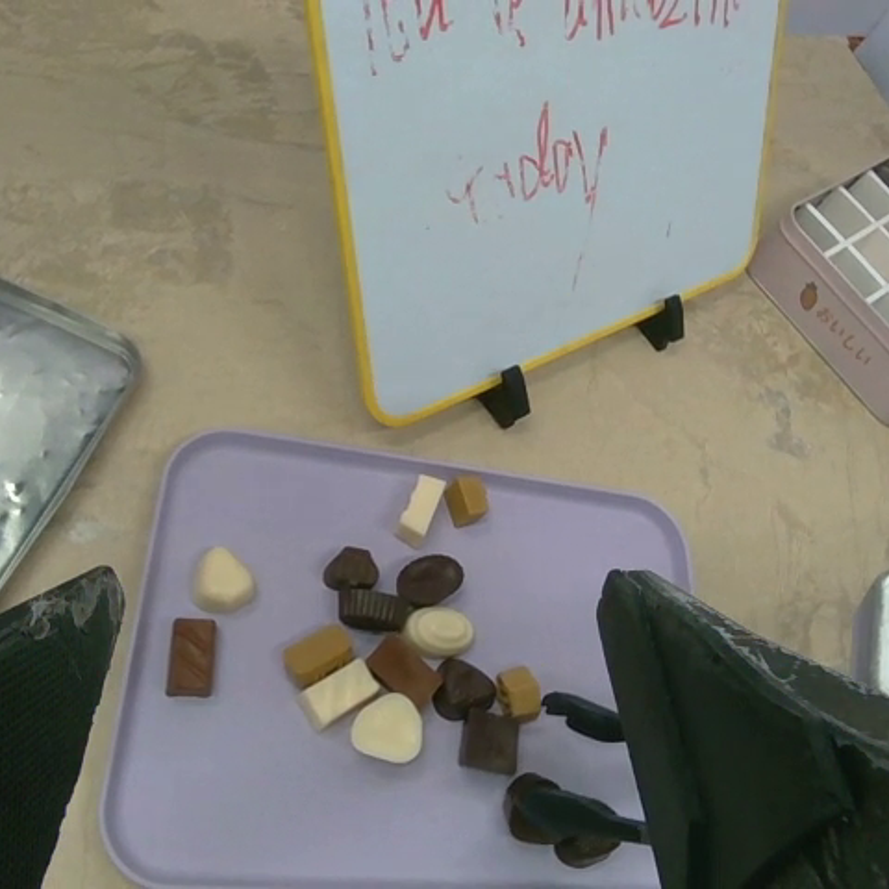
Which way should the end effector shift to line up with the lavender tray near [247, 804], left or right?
Left!
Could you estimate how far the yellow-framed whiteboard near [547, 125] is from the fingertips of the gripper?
Around 35.3 centimeters, I'd say.
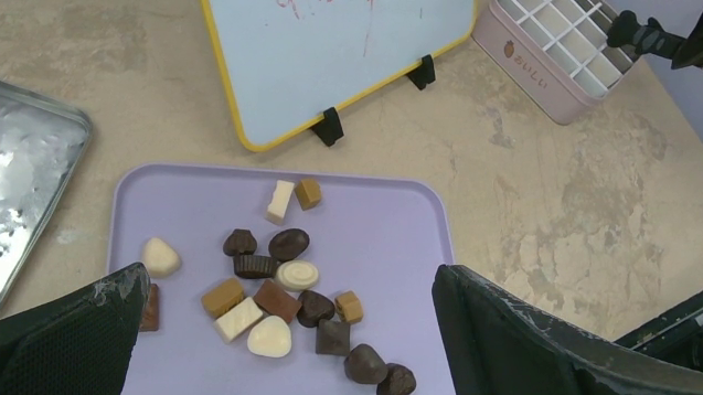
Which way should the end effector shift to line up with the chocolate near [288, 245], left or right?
Left!
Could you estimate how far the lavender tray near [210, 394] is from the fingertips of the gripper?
Around 25.2 centimeters, I'd say.
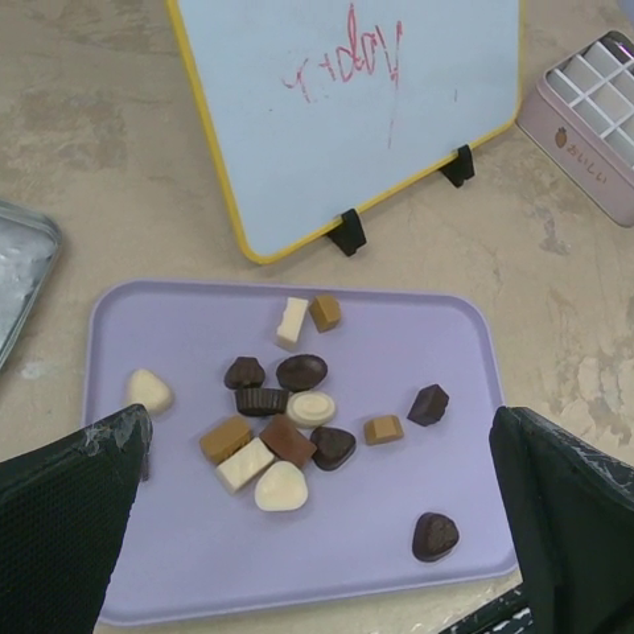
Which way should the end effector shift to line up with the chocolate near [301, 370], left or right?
Left!
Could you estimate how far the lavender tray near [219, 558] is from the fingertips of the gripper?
Around 25.1 centimeters, I'd say.
